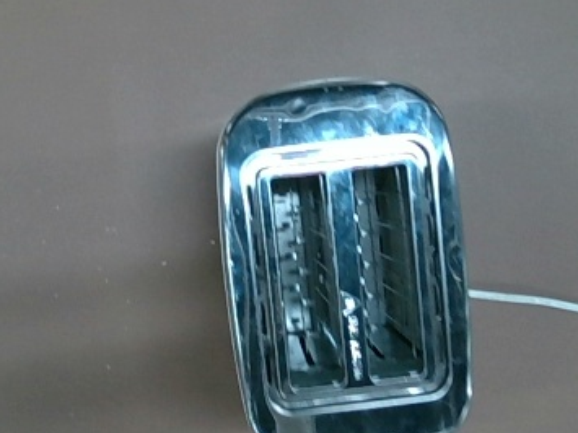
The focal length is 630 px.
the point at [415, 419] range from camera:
41.0 cm
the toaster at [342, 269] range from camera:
40.4 cm
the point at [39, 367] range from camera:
57.0 cm
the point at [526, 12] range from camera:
58.9 cm
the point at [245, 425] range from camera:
58.7 cm
